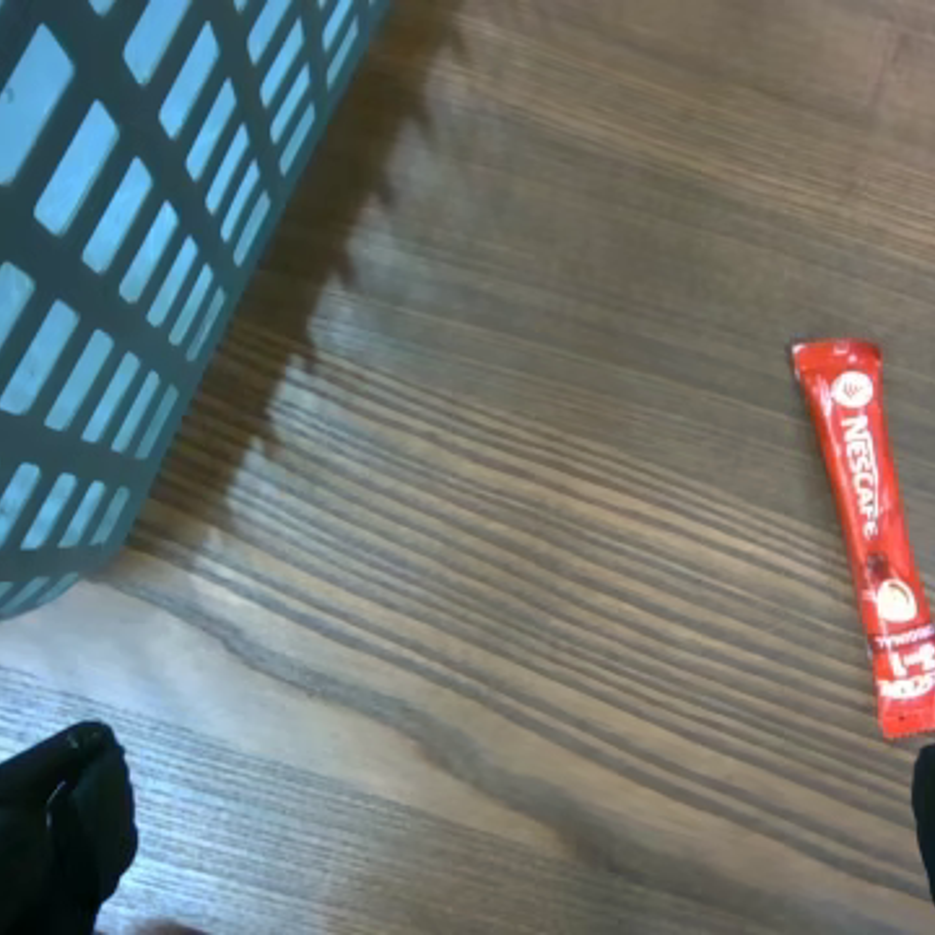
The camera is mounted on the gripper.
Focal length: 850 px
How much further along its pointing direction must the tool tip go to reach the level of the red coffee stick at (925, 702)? 0.174m.
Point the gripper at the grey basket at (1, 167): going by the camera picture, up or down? Up.
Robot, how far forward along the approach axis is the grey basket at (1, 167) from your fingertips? 0.086m.
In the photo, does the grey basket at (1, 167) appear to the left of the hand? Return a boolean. True
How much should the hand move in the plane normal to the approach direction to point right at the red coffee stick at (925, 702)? 0.146m to the right / 0.145m down.
